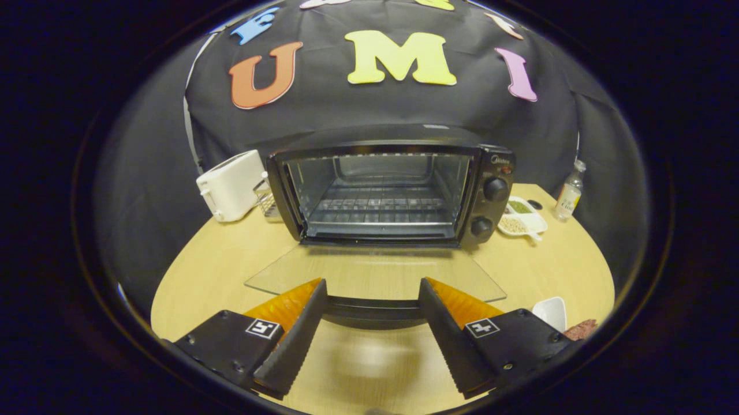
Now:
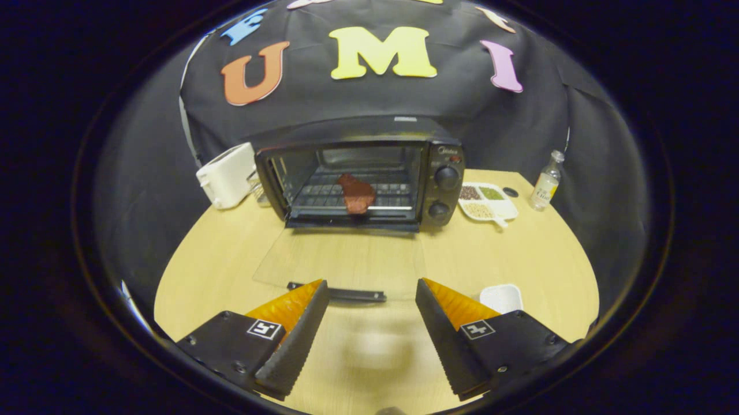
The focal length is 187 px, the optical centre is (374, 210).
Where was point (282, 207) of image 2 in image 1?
[297, 223]
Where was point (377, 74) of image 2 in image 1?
[397, 79]
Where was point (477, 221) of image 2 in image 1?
[511, 236]
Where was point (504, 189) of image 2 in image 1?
[529, 201]
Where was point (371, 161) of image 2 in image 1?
[394, 172]
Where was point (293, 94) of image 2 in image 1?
[305, 98]
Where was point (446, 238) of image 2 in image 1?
[484, 256]
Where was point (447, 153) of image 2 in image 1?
[499, 162]
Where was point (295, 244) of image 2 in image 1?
[313, 266]
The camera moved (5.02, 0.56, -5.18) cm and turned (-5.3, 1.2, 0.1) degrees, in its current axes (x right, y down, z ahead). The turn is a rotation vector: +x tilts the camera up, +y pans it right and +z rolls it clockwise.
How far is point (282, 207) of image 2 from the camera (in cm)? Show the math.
Same point in image 1: (297, 223)
Lens distortion: too large to triangulate
Depth ≈ 34.7 cm
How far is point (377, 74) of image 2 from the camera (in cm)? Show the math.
Same point in image 1: (397, 79)
Lens distortion: too large to triangulate
Depth ≈ 45.1 cm
